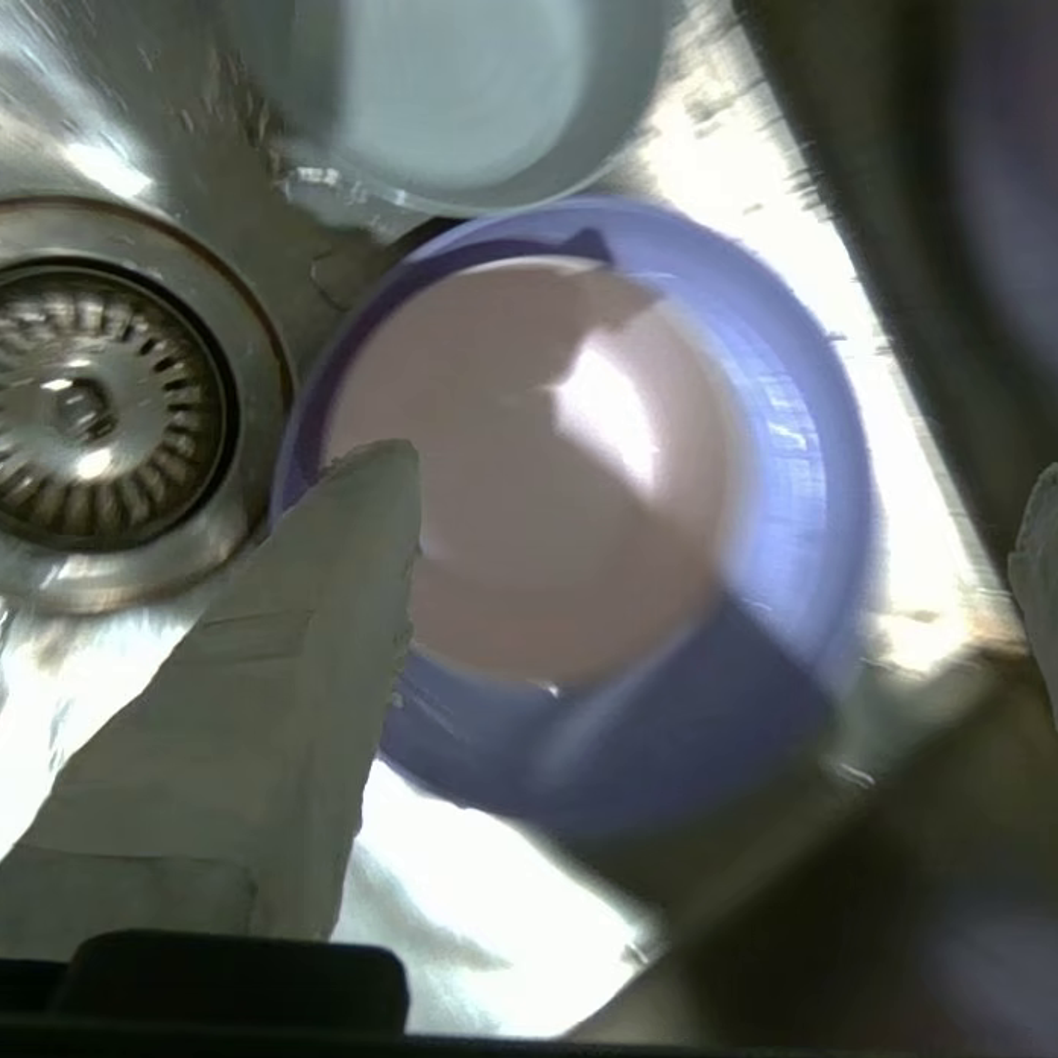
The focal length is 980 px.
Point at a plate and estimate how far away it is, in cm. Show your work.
Position in the image: (783, 516)
Opposite edges: (461, 805), (712, 230)
Size in pixels = √((712 − 461)² + (805 − 230)²) = 627 px
Physical size ≈ 21.0 cm
Distance from the camera = focal length × physical size ÷ size in pixels = 980 × 21.0 ÷ 627 = 32.8 cm
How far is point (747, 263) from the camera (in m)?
0.322
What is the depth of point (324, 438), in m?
0.301
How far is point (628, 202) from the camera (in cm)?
31.3
